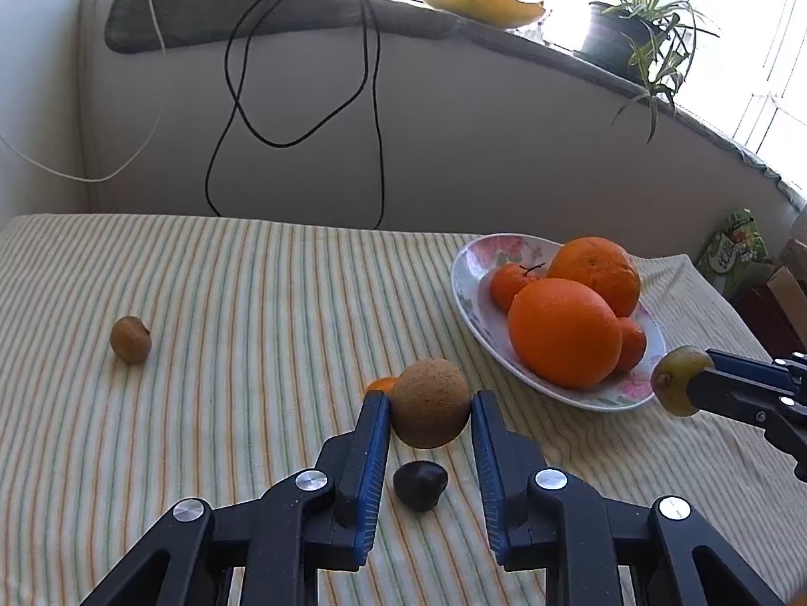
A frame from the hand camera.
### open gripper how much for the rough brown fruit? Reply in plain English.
Edge to edge, the rough brown fruit spans 2.4cm.

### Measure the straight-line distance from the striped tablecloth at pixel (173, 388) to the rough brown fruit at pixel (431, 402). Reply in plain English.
The distance separating the striped tablecloth and the rough brown fruit is roughly 15.8cm.

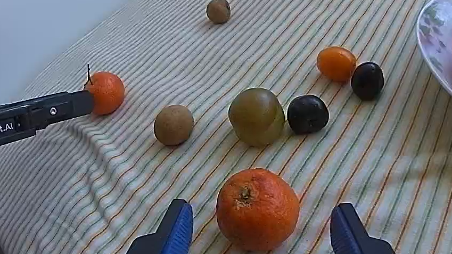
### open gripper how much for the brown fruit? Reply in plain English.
Edge to edge, the brown fruit spans 2.7cm.

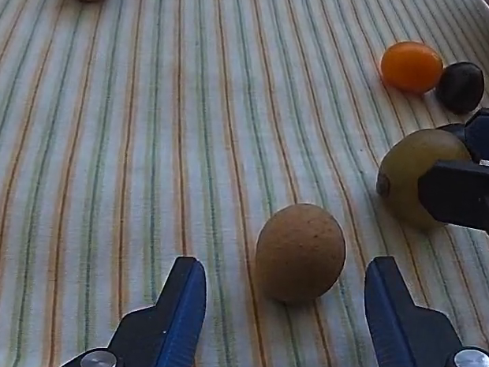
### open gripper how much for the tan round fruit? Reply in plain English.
Edge to edge, the tan round fruit spans 2.5cm.

